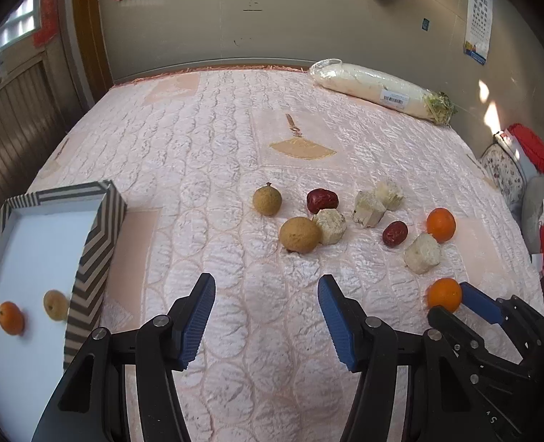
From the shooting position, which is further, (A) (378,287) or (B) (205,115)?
(B) (205,115)

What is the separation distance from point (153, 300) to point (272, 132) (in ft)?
0.732

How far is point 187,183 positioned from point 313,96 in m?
0.276

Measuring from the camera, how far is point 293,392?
4.14 inches

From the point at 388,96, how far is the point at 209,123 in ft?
1.055

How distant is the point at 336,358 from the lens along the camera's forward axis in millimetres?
120

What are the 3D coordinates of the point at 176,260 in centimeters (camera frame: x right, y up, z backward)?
(-7.0, -2.9, -15.1)

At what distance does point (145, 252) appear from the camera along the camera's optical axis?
0.497 feet

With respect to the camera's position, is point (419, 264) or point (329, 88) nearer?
point (419, 264)

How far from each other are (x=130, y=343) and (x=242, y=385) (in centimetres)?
7.8

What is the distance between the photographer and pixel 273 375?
0.111 metres

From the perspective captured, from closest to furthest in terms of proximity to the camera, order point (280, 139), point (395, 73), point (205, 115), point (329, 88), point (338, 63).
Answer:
point (280, 139)
point (205, 115)
point (338, 63)
point (329, 88)
point (395, 73)

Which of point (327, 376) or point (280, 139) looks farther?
point (280, 139)

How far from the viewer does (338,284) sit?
15.1 centimetres

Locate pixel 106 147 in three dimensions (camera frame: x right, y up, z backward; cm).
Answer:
(-22.8, 10.3, -23.1)

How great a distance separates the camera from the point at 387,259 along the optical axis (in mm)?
166

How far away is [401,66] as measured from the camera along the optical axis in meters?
0.523

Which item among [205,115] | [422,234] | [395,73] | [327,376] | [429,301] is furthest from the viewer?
[395,73]

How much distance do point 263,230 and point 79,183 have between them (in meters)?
0.234

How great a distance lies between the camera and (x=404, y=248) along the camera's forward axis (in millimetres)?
173

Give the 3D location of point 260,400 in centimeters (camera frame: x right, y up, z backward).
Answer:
(-0.6, -10.8, -10.1)

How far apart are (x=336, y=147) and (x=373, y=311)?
190mm

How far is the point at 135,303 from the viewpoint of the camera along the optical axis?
127mm
